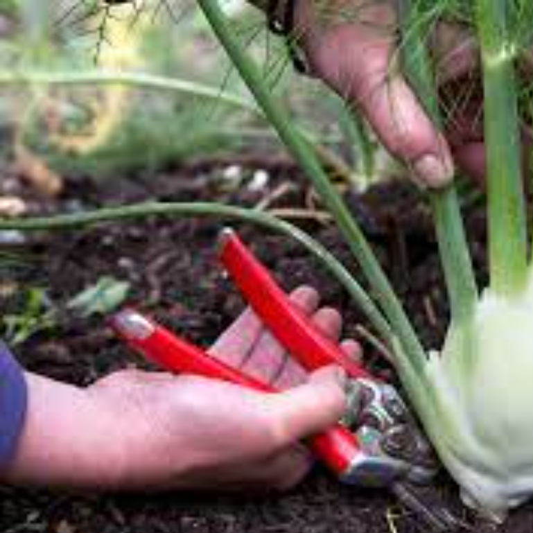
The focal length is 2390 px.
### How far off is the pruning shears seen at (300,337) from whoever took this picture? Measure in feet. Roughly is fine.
4 ft

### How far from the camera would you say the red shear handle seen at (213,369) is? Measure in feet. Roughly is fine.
4 ft

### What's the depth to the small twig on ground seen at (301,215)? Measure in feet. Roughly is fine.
5 ft

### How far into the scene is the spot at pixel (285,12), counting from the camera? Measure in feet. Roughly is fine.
4 ft

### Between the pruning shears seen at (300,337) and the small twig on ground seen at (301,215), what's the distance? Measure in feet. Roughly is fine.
1 ft

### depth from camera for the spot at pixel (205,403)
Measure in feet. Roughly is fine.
4 ft

